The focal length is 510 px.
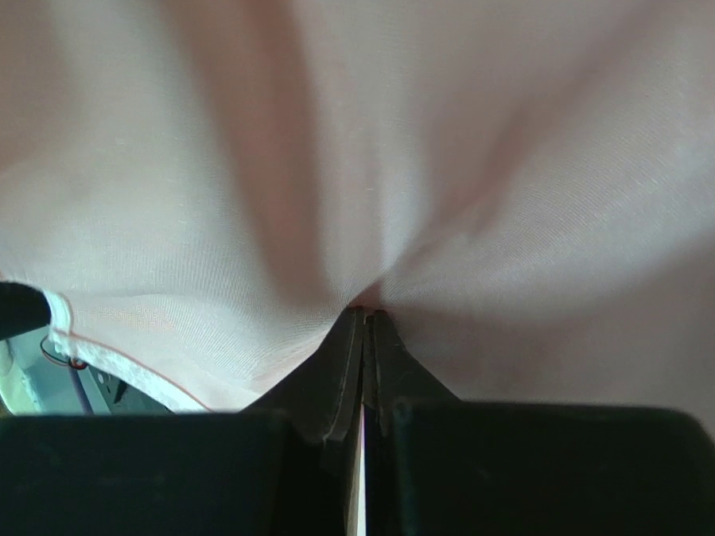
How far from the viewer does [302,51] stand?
0.428 ft

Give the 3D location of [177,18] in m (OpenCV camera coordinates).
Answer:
(-0.050, -0.069, 0.140)

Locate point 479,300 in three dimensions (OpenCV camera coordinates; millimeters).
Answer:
(31, 8, 131)

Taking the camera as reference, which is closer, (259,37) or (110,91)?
(259,37)

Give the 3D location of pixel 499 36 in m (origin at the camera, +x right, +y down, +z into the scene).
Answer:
(0.028, -0.046, 0.100)

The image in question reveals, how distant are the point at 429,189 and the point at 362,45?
3.8 centimetres

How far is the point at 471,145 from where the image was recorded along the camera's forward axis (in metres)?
0.12

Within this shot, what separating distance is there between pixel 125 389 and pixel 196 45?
0.31 meters

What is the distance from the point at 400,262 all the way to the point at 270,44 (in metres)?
0.07

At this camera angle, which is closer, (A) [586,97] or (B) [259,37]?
(A) [586,97]

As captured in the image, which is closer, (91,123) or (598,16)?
(598,16)

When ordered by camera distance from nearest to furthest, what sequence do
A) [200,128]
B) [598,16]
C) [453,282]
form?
[598,16], [453,282], [200,128]

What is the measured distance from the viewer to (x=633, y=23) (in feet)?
0.28

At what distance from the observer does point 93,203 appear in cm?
19.1

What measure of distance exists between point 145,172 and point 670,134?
0.15 meters

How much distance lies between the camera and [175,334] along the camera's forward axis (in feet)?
0.69

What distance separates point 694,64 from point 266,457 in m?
0.09

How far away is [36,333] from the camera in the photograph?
59.4cm

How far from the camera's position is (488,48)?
103 mm

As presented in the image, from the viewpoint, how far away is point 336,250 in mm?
158

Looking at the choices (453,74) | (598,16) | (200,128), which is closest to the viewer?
(598,16)

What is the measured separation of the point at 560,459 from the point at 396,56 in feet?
0.34

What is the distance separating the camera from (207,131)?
15.5 cm
